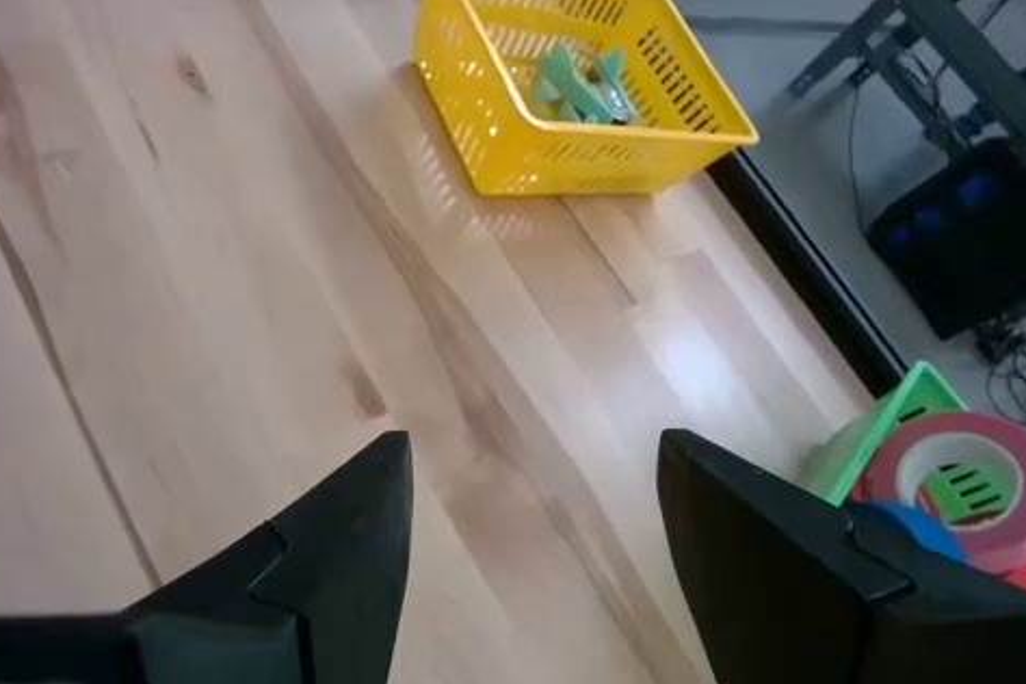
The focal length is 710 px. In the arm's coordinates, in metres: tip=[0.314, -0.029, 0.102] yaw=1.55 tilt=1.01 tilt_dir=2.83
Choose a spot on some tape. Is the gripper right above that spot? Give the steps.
Tape: at (972, 440)
Where the gripper would land: (347, 625)
Offset right in the picture ≈ 0.235 m
Offset up in the picture ≈ 0.081 m
Picture right, in the arm's axes = (cos(yaw), sin(yaw)) = (cos(1.55), sin(1.55)) = (0.021, 1.000)
Picture up, in the arm's axes = (-sin(yaw), cos(yaw)) = (-1.000, 0.021)
Move = offset right × picture right + offset up × picture up = 0.235 × (0.021, 1.000) + 0.081 × (-1.000, 0.021) = (-0.076, 0.237) m
New position = tip + move = (0.314, -0.029) + (-0.076, 0.237) = (0.238, 0.208) m
Length of the move = √((-0.076)² + 0.237²) = 0.249 m
Lined up (within 0.02 m)? 0.249 ≥ 0.02, so no
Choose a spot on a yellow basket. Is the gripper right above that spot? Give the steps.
Yellow basket: at (505, 9)
Where the gripper would land: (347, 625)
Offset right in the picture ≈ 0.039 m
Offset up in the picture ≈ 0.286 m
Picture right, in the arm's axes = (cos(yaw), sin(yaw)) = (cos(1.55), sin(1.55)) = (0.021, 1.000)
Picture up, in the arm's axes = (-sin(yaw), cos(yaw)) = (-1.000, 0.021)
Move = offset right × picture right + offset up × picture up = 0.039 × (0.021, 1.000) + 0.286 × (-1.000, 0.021) = (-0.285, 0.045) m
New position = tip + move = (0.314, -0.029) + (-0.285, 0.045) = (0.029, 0.016) m
Length of the move = √((-0.285)² + 0.045²) = 0.289 m
Lined up (within 0.02 m)? 0.289 ≥ 0.02, so no
